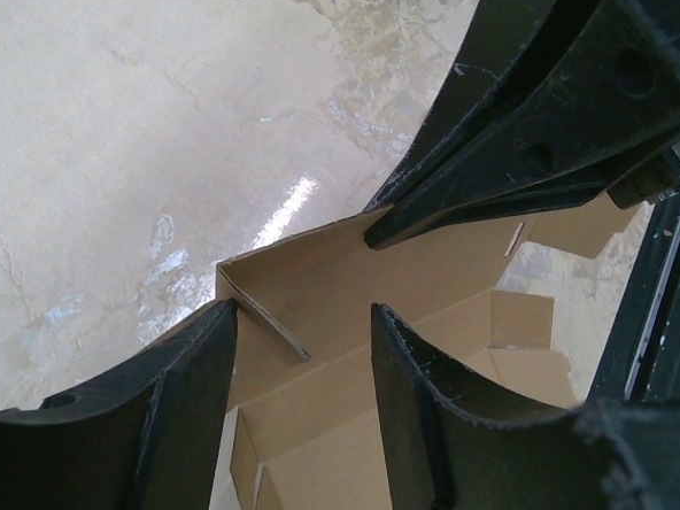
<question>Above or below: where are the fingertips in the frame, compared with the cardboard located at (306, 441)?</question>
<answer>Above</answer>
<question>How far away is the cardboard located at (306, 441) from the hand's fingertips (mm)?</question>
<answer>About 166 millimeters</answer>
